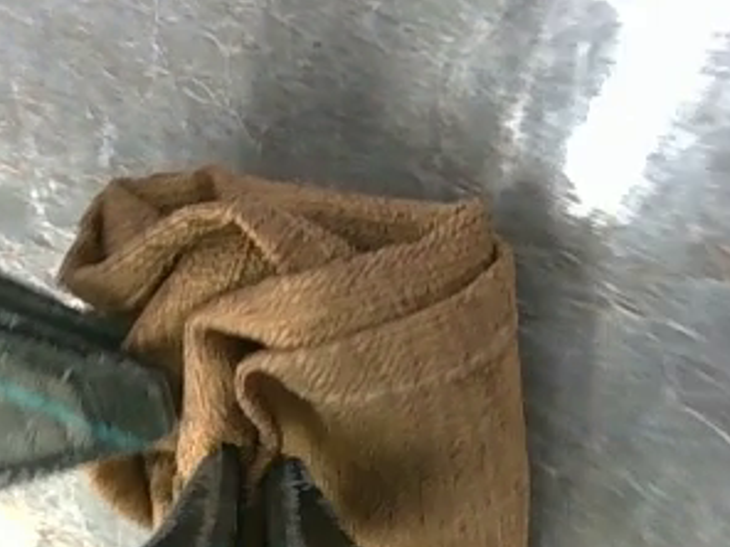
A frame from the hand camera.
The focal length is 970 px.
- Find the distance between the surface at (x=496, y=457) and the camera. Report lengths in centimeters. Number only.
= 13.3
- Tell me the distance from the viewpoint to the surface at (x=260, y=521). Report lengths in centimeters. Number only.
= 12.9
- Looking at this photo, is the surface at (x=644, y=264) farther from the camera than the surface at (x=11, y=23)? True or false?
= false
